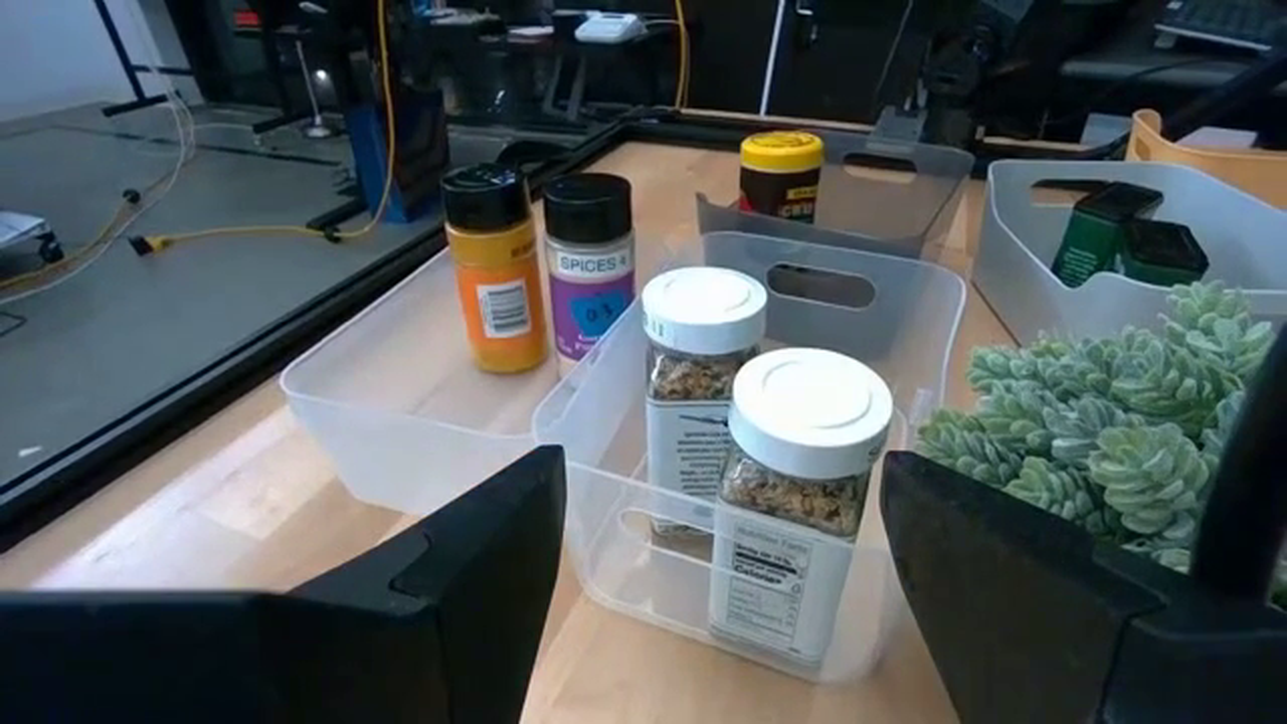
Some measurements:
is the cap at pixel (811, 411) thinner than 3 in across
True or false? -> true
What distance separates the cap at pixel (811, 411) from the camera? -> About 178 mm from the camera.
